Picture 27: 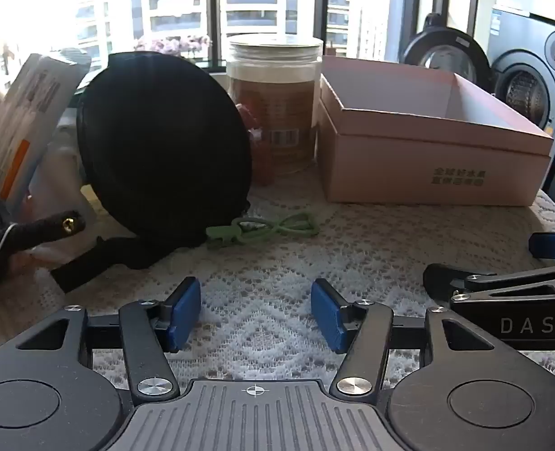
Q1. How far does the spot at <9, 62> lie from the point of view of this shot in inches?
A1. 57.6

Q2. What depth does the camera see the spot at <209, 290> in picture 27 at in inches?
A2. 7.0

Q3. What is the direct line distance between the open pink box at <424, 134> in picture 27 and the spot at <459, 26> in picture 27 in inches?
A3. 80.4

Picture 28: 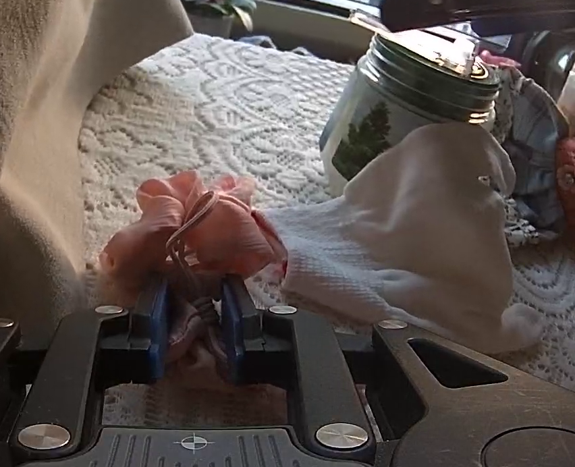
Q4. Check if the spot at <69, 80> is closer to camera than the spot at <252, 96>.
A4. Yes.

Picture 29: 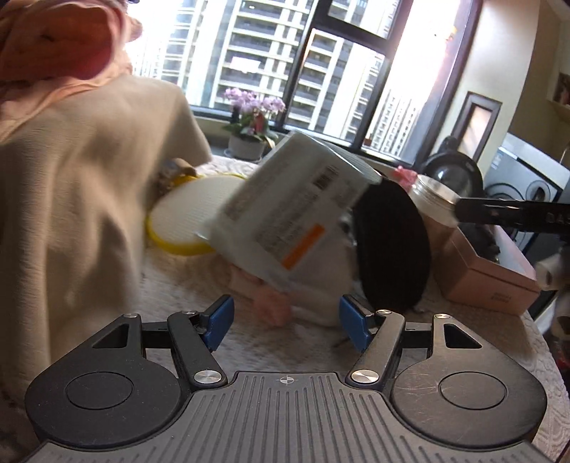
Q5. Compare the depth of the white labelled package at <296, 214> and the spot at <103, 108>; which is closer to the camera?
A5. spot at <103, 108>

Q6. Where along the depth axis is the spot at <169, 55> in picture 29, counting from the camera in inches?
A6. 64.1

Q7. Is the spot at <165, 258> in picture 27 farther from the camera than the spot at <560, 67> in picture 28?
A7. No.

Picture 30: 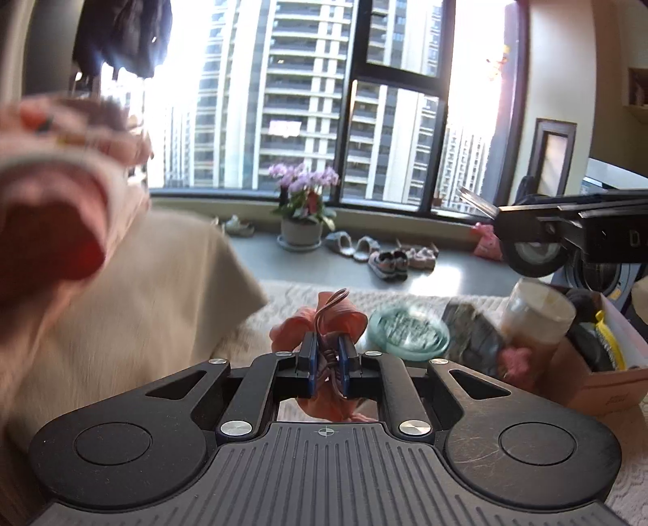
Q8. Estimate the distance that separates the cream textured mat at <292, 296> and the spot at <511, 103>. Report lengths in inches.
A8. 96.8

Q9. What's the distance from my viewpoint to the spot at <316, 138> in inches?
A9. 78.7

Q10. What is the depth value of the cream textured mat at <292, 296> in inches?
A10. 15.7

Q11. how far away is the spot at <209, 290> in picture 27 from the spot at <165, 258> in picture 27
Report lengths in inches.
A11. 1.5

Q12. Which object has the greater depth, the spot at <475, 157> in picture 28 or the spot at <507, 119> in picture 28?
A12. spot at <507, 119> in picture 28

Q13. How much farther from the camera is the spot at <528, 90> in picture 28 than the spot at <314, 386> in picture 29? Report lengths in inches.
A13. 8.9

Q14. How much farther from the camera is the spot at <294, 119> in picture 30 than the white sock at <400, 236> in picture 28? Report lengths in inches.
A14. 67.7

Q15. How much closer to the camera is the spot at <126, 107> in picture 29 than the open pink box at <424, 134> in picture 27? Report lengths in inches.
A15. 2.1

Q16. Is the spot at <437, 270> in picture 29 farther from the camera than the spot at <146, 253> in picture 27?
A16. Yes.

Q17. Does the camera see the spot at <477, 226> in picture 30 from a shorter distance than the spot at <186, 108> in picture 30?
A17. No.

